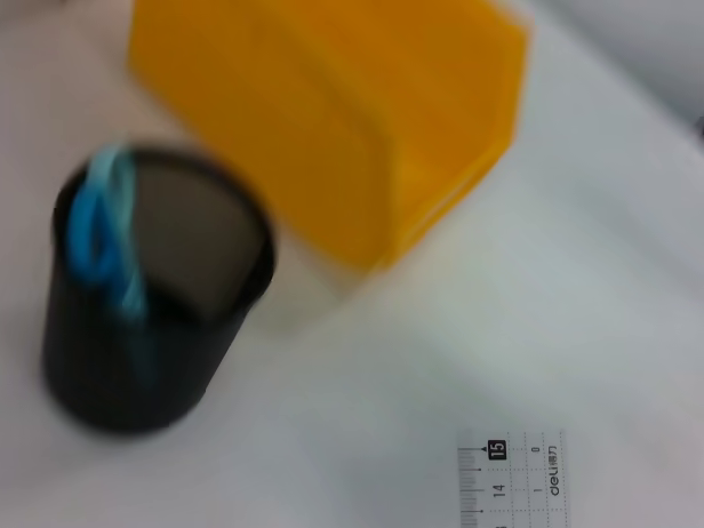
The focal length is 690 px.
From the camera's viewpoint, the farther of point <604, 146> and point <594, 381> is point <604, 146>.
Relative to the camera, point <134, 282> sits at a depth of 10.8 in.
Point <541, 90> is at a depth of 23.8 in.
